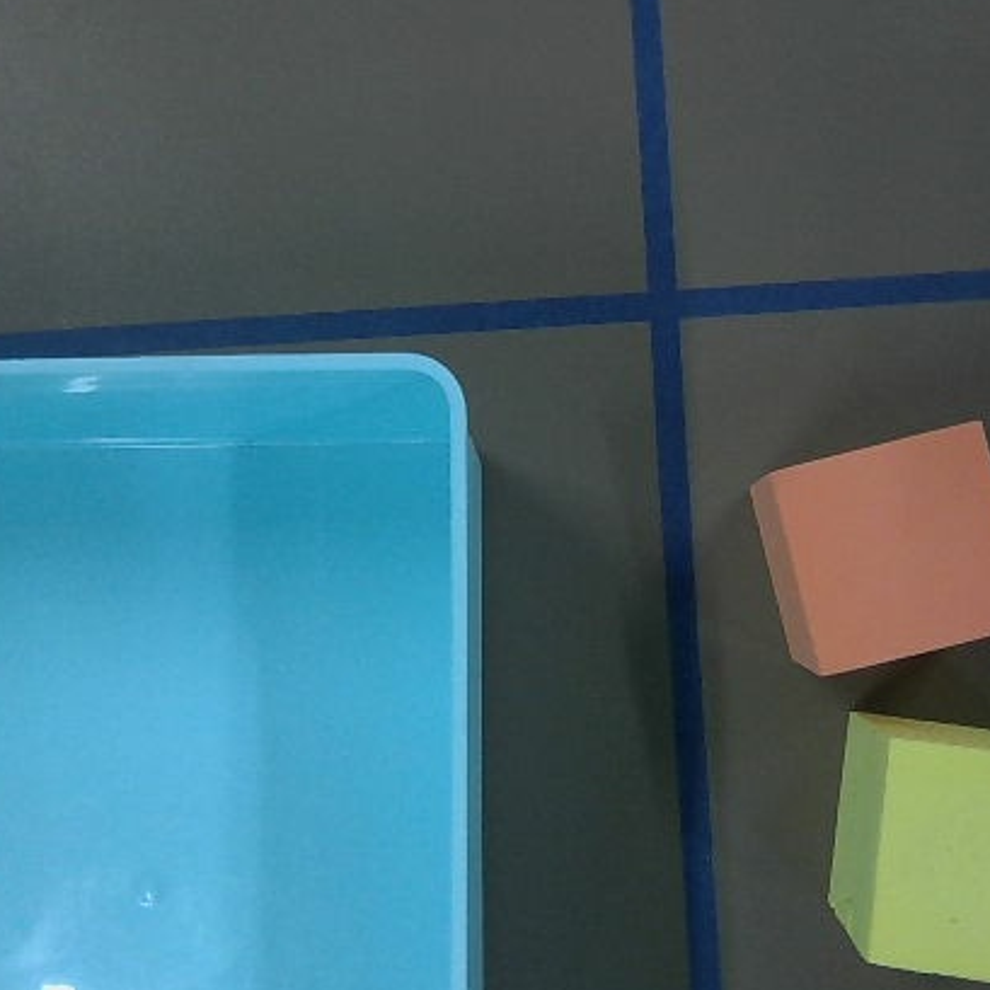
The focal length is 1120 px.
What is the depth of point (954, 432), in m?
0.326
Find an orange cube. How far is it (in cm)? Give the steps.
Location: (889, 550)
Edges: (865, 448), (916, 652)
Size in the image = √((916 - 865)² + (652 - 448)²) = 210 px
Physical size ≈ 6.1 cm
Distance from the camera = focal length × physical size / size in the image = 1120 × 6.1 / 210 = 32.5 cm
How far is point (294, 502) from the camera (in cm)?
38.6
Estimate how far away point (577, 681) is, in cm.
38.2
